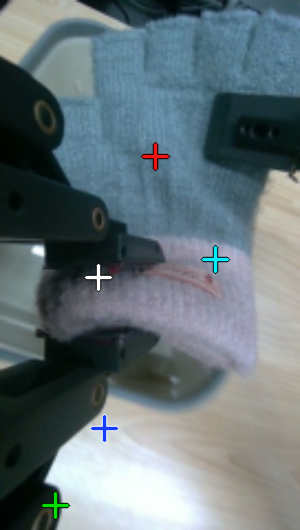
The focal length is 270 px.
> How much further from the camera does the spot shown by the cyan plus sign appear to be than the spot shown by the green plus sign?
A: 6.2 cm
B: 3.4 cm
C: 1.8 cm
A: 6.2 cm
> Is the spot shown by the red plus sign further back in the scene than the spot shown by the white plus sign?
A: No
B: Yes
B: Yes
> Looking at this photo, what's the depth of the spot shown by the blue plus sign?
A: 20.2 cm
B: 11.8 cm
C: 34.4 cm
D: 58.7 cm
A: 20.2 cm
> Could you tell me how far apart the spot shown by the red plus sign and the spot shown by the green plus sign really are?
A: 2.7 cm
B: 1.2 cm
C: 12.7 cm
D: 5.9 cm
C: 12.7 cm
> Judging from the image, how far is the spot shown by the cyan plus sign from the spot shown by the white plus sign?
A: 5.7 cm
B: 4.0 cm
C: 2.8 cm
A: 5.7 cm
